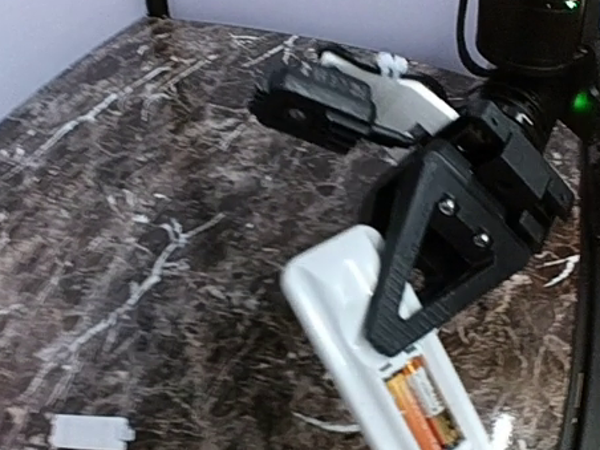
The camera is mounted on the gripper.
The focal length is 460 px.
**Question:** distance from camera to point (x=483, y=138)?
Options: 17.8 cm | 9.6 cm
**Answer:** 17.8 cm

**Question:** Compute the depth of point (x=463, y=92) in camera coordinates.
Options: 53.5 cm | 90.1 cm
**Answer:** 53.5 cm

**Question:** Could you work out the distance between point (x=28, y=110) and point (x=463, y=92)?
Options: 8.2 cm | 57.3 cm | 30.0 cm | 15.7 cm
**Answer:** 57.3 cm

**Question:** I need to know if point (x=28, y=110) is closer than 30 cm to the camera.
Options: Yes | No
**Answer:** No

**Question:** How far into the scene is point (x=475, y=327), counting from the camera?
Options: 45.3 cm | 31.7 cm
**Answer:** 31.7 cm

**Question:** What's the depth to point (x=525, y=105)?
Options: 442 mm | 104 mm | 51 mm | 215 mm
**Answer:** 215 mm

